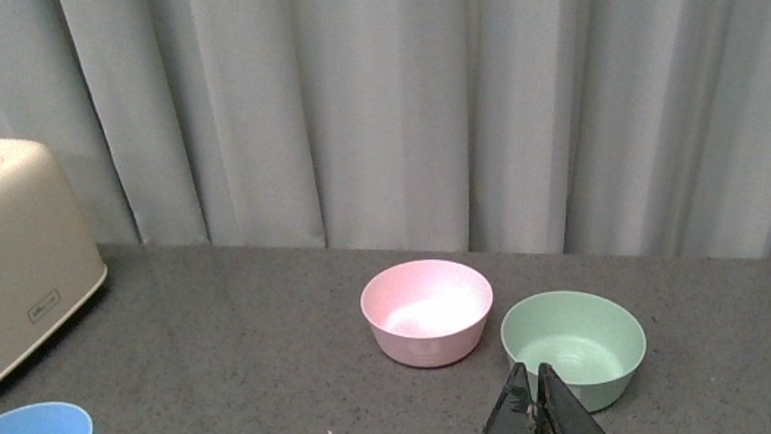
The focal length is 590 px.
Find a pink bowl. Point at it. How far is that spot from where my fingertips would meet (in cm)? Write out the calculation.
Where the fingertips would meet: at (514, 378), depth ≈ 10.0 cm
Pink bowl: at (427, 307), depth ≈ 58.4 cm
Ahead = object depth − fingertip depth = 58.4 − 10.0 = 48.4 cm
Right of the fingertips ≈ -4.9 cm
Down from the fingertips ≈ 3.7 cm
Distance = √(ahead² + right² + down²) = √(48.4² + (-4.9)² + 3.7²) = 48.8 cm
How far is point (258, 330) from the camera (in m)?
0.566
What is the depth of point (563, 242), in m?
0.709
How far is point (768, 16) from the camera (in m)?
0.573
